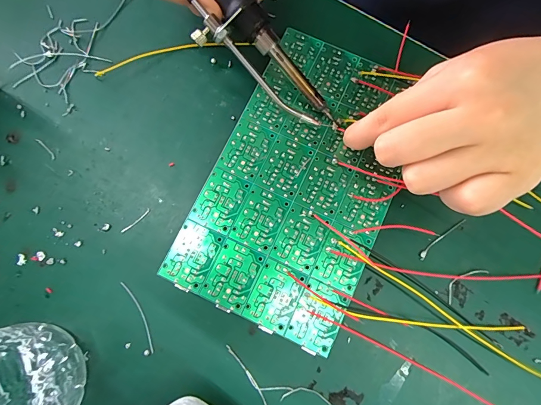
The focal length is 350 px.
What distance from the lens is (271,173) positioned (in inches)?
8.16

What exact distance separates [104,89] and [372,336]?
9.09 inches

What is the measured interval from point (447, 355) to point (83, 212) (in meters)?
0.231

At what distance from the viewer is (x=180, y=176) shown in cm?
22.1

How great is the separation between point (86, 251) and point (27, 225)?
4.1cm

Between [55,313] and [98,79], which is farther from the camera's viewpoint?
[98,79]

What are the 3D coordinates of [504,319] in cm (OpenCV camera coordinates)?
(13.6, 6.8, 20.2)

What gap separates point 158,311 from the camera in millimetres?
203

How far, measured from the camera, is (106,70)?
234mm

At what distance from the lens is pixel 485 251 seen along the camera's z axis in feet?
0.691

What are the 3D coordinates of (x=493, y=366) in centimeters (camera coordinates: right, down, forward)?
(12.4, 9.1, 19.4)

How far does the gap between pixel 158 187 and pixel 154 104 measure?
0.190 feet

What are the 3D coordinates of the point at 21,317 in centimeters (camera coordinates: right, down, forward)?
(-14.3, 6.6, 20.0)

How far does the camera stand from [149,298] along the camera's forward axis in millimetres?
204

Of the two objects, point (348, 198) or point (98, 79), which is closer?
point (348, 198)

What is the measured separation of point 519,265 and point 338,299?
0.115 m

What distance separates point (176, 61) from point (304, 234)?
148mm

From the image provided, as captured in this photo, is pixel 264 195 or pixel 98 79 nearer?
pixel 264 195

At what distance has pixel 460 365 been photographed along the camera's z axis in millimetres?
196

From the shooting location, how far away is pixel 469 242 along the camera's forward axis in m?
0.212

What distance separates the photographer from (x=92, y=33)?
0.242 meters
